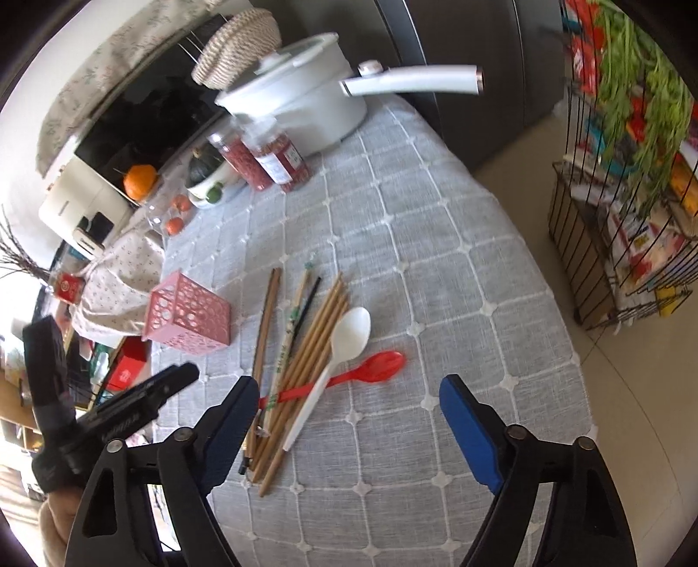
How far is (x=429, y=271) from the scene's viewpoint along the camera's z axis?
260mm

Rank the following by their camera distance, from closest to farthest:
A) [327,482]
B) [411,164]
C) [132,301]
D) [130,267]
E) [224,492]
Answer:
[327,482]
[224,492]
[411,164]
[130,267]
[132,301]

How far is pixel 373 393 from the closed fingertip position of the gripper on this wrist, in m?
0.118

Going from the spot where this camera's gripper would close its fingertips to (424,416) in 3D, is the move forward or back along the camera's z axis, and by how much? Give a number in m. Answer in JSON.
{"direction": "forward", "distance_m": 0.080}

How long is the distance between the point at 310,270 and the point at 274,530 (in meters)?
0.311

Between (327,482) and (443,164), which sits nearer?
(327,482)

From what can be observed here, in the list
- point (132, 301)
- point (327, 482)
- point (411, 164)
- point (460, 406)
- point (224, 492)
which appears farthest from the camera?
point (132, 301)

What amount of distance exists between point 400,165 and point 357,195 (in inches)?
2.97

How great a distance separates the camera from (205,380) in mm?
322

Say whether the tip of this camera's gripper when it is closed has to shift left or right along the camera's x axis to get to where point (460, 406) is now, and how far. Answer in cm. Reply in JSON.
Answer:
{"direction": "right", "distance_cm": 4.0}

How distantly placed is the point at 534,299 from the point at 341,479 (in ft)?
0.801

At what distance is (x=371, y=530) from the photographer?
0.593 ft

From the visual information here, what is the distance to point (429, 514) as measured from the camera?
0.558 ft

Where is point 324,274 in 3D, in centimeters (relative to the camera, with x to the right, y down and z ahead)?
(-3.1, -3.7, 31.0)

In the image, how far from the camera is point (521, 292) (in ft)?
0.700

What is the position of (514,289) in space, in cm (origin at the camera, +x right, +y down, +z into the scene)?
(15.2, -1.6, 21.7)

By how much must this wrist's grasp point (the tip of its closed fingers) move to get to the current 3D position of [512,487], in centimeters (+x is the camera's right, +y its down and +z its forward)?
(4.0, 1.0, -8.1)

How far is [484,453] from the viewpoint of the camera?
67 millimetres

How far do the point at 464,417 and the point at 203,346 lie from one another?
32.8cm

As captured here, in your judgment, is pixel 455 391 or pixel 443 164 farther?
pixel 443 164

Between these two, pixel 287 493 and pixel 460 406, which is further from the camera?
pixel 287 493

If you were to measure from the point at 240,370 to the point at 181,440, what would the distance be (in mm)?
256

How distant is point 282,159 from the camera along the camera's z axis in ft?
1.088

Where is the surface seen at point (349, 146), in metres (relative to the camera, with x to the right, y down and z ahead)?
(-0.002, -0.261, 0.383)

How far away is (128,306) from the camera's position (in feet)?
1.982

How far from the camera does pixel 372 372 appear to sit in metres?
0.240

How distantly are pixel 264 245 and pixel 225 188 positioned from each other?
16.8 cm
